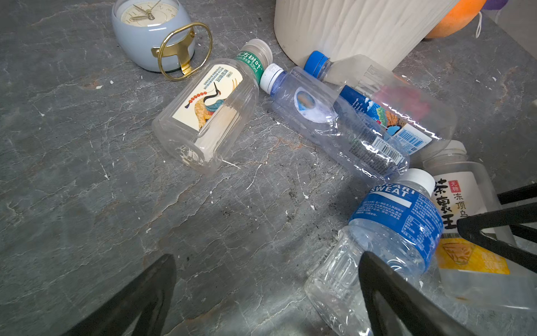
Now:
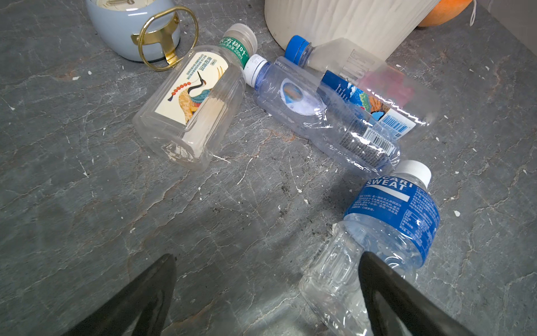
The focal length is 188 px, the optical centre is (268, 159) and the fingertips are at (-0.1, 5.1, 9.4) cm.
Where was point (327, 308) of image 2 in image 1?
[332, 308]
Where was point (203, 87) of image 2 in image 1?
[218, 97]
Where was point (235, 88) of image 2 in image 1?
[248, 98]
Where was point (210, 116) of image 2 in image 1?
[222, 123]
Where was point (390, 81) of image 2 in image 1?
[406, 96]
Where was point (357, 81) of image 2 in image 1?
[373, 95]
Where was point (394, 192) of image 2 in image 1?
[397, 199]
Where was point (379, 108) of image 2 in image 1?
[396, 122]
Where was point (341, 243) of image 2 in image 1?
[345, 247]
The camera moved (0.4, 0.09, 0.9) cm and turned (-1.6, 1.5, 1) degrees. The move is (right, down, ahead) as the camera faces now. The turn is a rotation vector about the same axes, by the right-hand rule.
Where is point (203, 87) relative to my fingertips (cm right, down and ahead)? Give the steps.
Same point in image 1: (218, 97)
Lens distortion: small
Without the rotation = (218, 97) rotated by (1.6, -1.5, -1) degrees = (211, 92)
Shift in x = 211 − 203 = 8 px, too small to triangulate
Depth ≈ 15.9 cm
Right of the camera ≈ -5.5 cm
Down from the camera ≈ -5.6 cm
From the fingertips = (right, down, depth) − fingertips = (-5.5, -5.6, 15.9) − (-0.1, 5.1, 9.4) = (-5.4, -10.7, 6.5) cm
Would the fingertips close on that exact spot? no
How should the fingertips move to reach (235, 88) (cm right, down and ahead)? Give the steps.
Same point in image 1: (248, 98)
Lens distortion: small
Without the rotation = (248, 98) rotated by (1.6, -1.5, -1) degrees = (242, 92)
Shift in x = 242 − 235 = 7 px, too small to triangulate
Depth ≈ 18.0 cm
Right of the camera ≈ -3.2 cm
Down from the camera ≈ -6.3 cm
From the fingertips = (right, down, depth) − fingertips = (-3.2, -6.3, 18.0) − (-0.1, 5.1, 9.4) = (-3.1, -11.4, 8.6) cm
Would the fingertips close on that exact spot? no
